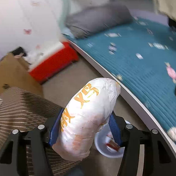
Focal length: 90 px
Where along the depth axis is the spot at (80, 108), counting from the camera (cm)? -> Estimated at 8.5 cm.
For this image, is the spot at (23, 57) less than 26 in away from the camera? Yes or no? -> No
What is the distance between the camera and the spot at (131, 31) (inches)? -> Looks like 31.0 in.
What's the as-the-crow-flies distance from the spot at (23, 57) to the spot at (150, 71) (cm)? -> Close to 156.5 cm.
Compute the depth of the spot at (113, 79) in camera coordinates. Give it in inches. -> Its depth is about 21.7 in.
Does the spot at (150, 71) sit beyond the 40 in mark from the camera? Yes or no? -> No
